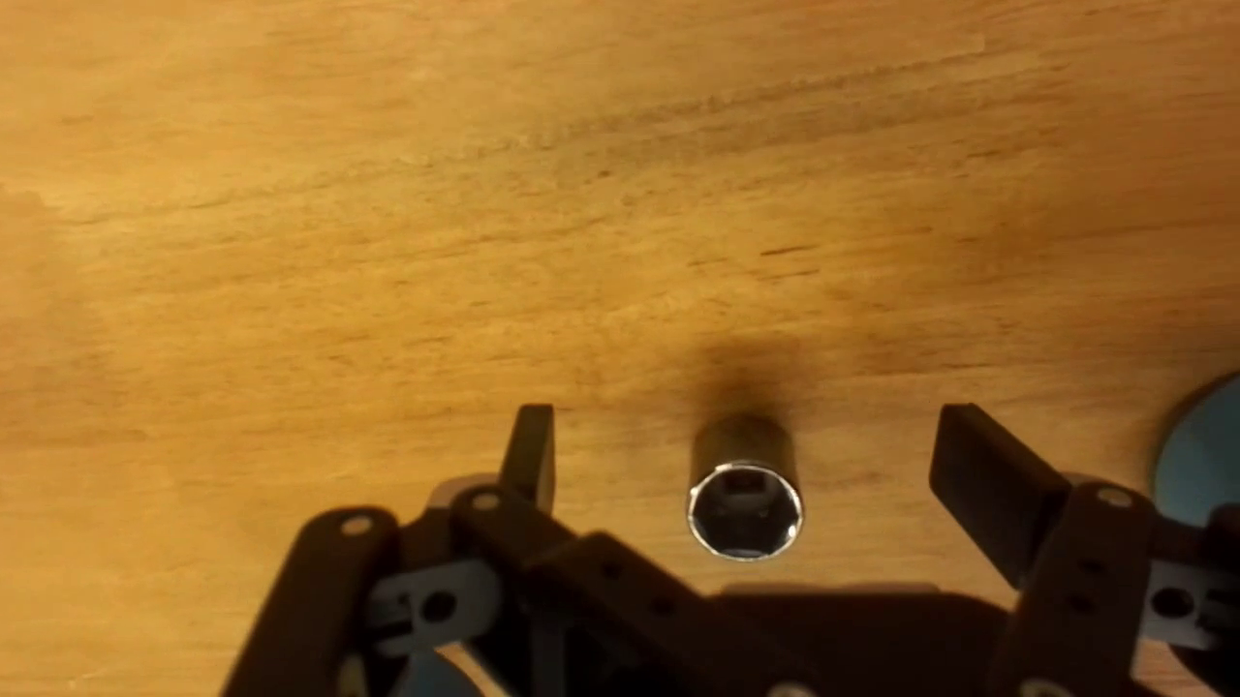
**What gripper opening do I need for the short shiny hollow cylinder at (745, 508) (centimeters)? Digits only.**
2.4

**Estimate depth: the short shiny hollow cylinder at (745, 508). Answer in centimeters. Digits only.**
16.7

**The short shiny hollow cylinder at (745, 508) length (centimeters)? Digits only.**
3.7

